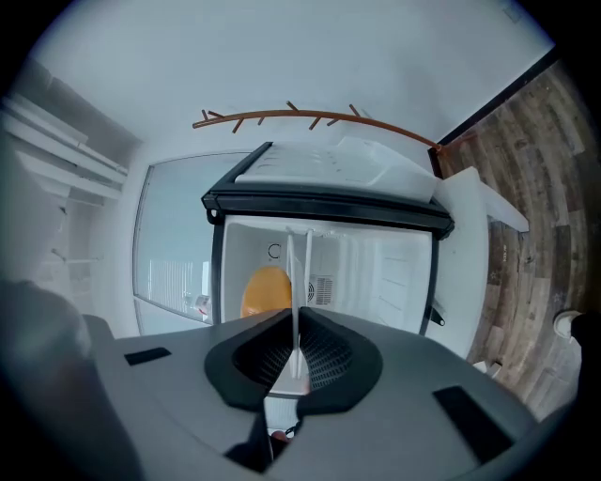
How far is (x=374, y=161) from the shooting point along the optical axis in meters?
0.368

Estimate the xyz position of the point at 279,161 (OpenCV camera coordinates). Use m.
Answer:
(-0.049, -0.186, 0.315)

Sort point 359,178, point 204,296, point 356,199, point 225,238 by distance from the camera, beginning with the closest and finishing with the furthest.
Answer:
point 356,199, point 225,238, point 359,178, point 204,296

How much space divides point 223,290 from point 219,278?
0.023m

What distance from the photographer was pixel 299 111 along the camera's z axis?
53.4cm

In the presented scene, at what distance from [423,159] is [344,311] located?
115.9 centimetres

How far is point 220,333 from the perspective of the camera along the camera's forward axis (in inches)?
2.50

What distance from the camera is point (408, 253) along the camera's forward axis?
0.277 meters

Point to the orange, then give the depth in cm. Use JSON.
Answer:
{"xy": [267, 289], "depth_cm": 13.5}

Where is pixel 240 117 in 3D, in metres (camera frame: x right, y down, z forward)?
(-0.289, -0.591, 0.541)

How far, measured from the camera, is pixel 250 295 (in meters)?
0.134

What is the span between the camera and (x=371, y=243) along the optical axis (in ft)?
1.388

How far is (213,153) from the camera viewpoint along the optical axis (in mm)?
731

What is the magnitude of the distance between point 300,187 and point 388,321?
394mm

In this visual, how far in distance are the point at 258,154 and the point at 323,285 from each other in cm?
41.7

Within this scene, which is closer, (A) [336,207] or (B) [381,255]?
(A) [336,207]

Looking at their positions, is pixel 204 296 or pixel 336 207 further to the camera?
pixel 204 296

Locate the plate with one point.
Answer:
(295, 291)

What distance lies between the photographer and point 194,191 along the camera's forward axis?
72.6 centimetres
